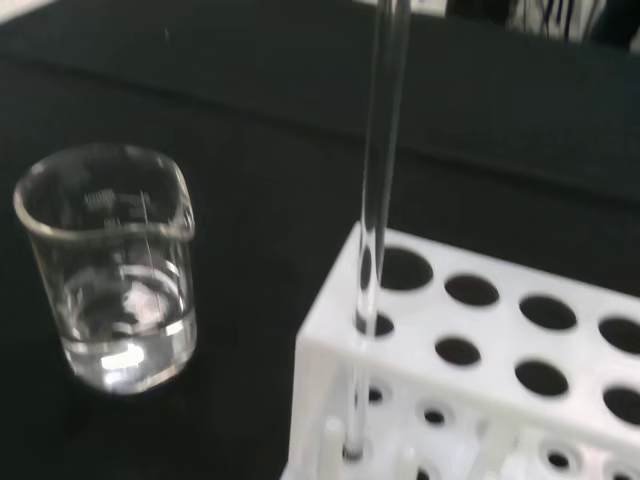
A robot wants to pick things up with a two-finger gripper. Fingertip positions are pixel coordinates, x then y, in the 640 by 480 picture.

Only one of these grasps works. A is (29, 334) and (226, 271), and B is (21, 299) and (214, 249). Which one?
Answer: B

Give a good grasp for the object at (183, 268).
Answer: [[2, 259], [210, 224]]

